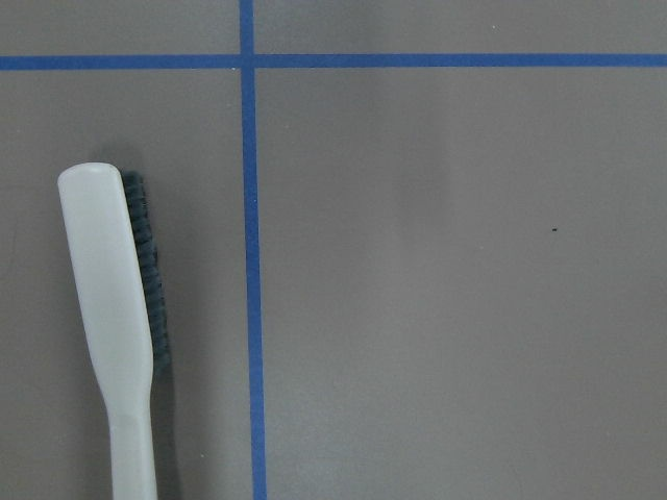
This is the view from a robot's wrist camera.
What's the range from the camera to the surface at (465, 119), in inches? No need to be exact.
14 in

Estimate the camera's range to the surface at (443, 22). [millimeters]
364 mm

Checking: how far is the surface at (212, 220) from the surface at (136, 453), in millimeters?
161 mm

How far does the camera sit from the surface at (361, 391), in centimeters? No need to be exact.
36 cm

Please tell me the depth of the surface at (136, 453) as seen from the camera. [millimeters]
293 mm

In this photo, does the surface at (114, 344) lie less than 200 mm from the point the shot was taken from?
no

